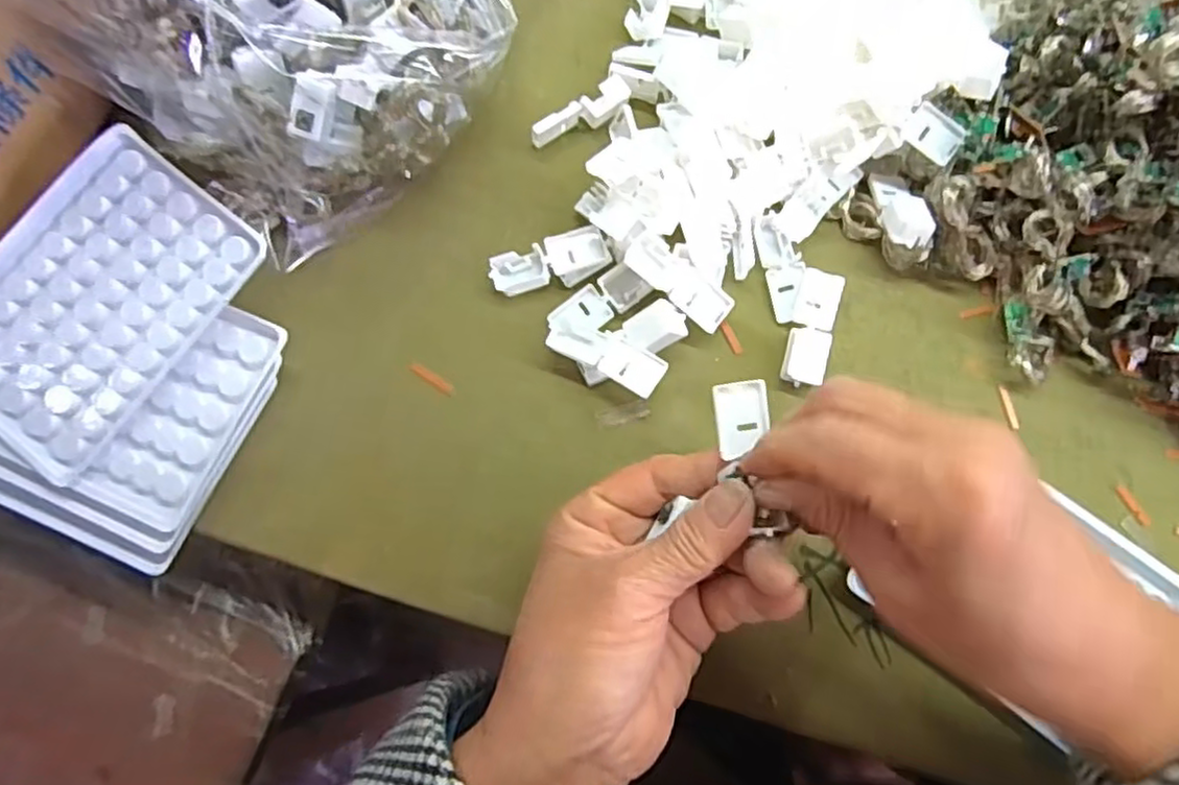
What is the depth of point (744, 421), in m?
0.261
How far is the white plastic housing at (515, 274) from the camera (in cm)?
35.7
